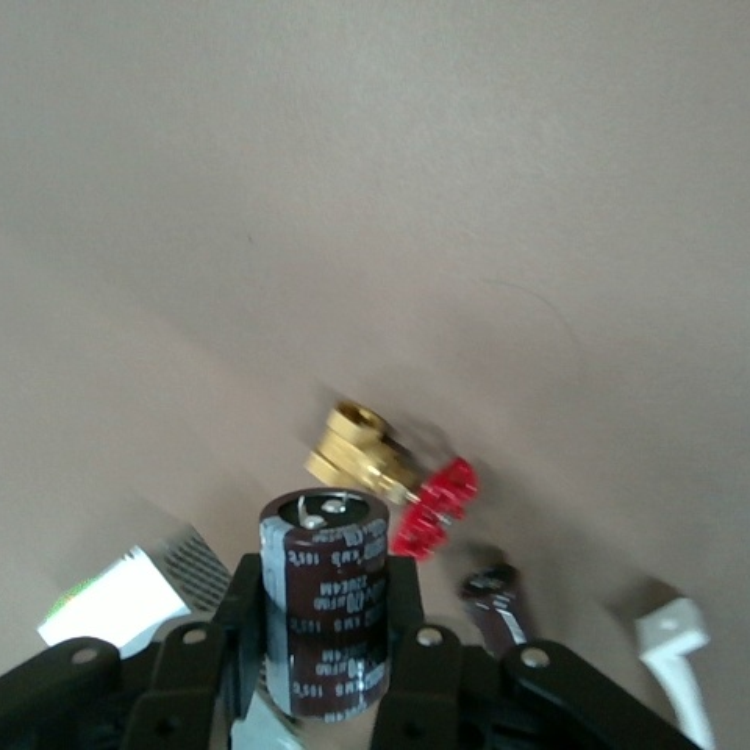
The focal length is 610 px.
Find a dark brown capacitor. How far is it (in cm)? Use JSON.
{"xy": [324, 602], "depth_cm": 13.1}
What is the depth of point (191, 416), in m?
0.319
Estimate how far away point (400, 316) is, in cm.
27.6
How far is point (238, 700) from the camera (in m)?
0.127
